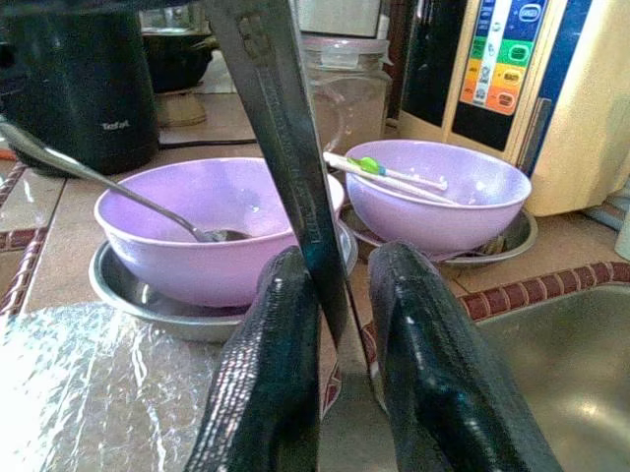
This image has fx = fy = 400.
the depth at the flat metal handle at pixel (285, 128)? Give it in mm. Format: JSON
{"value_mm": 65}

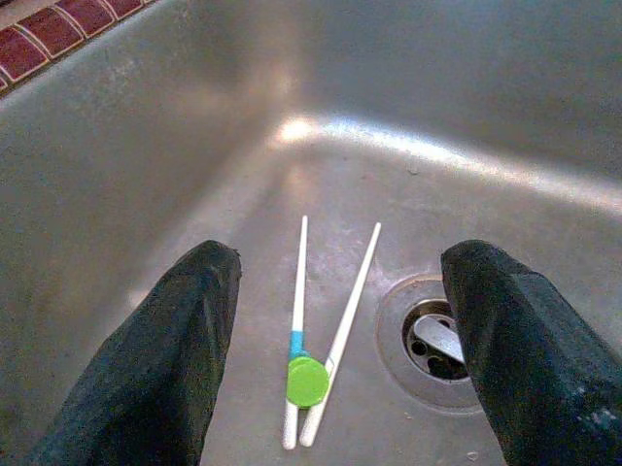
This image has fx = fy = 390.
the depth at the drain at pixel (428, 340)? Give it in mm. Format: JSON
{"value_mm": 244}

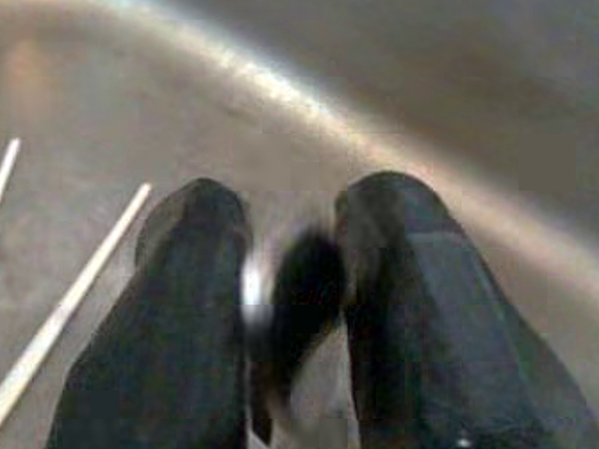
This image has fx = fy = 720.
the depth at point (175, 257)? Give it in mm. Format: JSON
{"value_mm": 76}

